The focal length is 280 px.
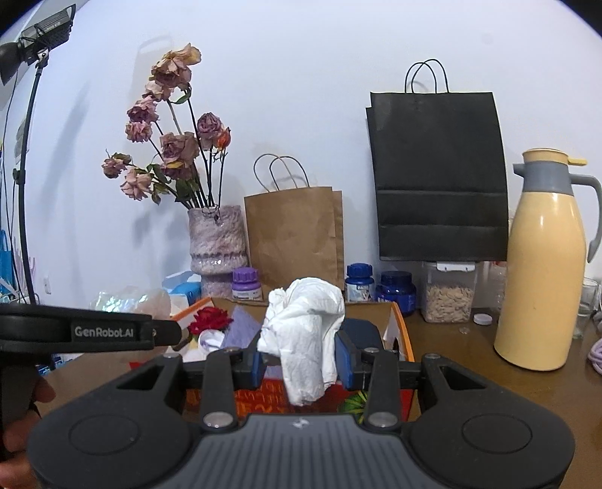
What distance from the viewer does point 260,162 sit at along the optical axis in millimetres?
620

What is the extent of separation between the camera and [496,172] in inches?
15.23

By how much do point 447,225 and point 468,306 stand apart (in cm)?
16.3

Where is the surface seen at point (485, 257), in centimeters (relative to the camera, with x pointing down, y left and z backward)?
(-2.6, -32.9, -42.5)

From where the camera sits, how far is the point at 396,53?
473 millimetres

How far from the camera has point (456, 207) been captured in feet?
1.412

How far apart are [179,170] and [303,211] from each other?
259mm

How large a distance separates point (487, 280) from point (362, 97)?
499 mm

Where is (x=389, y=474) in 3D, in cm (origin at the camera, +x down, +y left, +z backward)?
(3.6, -1.6, -3.9)

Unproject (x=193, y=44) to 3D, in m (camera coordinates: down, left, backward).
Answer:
(-0.678, 0.323, -0.582)

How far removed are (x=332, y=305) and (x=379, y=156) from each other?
1.356 ft

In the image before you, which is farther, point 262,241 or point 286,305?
point 262,241

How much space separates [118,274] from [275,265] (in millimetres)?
644

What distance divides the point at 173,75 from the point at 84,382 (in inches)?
19.52

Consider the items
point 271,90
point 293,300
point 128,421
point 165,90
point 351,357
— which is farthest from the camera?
point 271,90

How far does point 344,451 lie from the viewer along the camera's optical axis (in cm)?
4.6

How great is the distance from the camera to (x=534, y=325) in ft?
0.905

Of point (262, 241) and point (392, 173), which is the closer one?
point (392, 173)

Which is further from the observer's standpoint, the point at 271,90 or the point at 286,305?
the point at 271,90

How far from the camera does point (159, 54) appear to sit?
62.9 cm

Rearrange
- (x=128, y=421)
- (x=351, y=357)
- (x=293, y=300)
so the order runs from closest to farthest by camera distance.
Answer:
(x=128, y=421) → (x=351, y=357) → (x=293, y=300)

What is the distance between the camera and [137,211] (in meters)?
0.756

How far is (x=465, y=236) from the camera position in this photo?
43.2 centimetres
